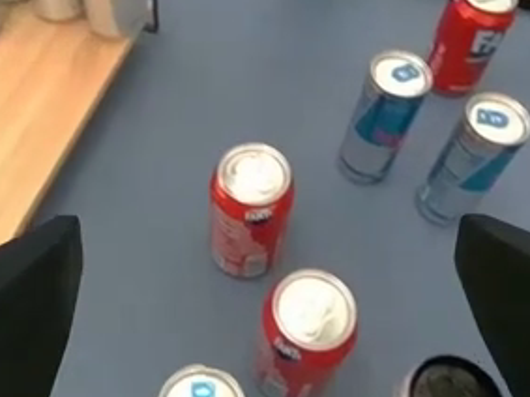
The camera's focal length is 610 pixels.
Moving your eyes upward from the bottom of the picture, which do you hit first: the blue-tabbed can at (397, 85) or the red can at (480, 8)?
the blue-tabbed can
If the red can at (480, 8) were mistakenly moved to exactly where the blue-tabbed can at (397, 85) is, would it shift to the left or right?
left
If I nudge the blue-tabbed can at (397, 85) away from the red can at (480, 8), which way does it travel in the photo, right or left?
left
